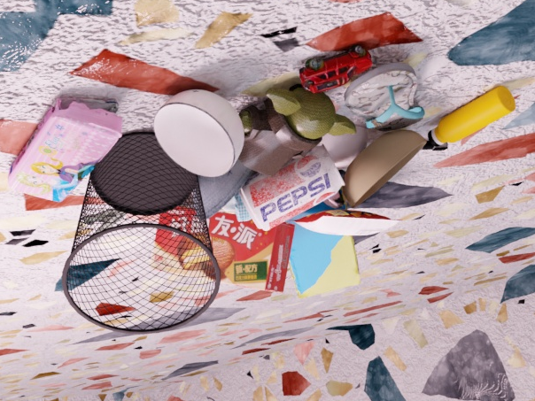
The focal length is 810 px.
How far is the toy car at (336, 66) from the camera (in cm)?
99.3
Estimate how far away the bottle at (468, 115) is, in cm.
124.0
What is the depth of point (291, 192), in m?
1.108
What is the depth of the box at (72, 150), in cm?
103.5
